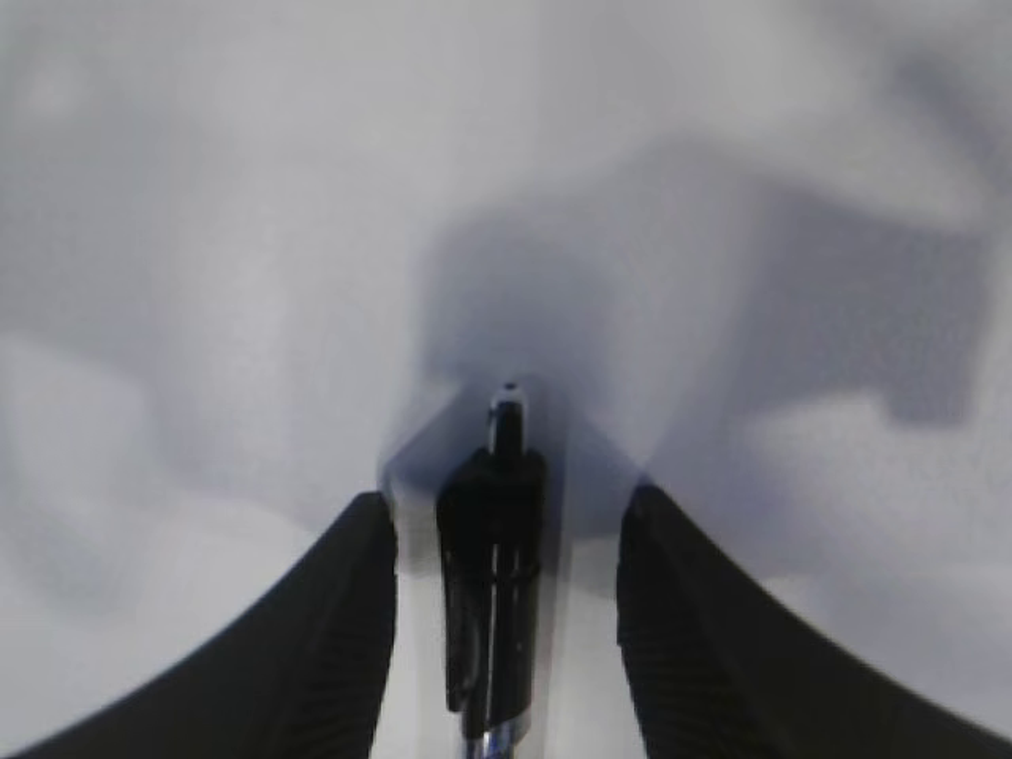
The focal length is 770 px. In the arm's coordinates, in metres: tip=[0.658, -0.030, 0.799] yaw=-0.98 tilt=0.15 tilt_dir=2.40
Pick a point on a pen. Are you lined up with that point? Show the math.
Pen: pixel (494, 593)
Spot straight below the gripper: (500, 511)
Gap right in the image ~ 0.000 m
Gap up in the image ~ -0.009 m
Image right, in the arm's axes = (cos(yaw), sin(yaw)) = (cos(-0.98), sin(-0.98)) = (0.557, -0.830)
Image up, in the arm's axes = (-sin(yaw), cos(yaw)) = (0.830, 0.557)
Move = gap right * image right + gap up * image up = 0.000 * (0.557, -0.830) + (-0.009) * (0.830, 0.557) = (-0.007, -0.005) m
Target = tip + move = (0.658, -0.030) + (-0.007, -0.005) = (0.651, -0.035) m
Distance to move = sqrt((-0.007)**2 + (-0.005)**2) = 0.009 m
Lined up (within 0.02 m)? 0.009 < 0.02, so yes
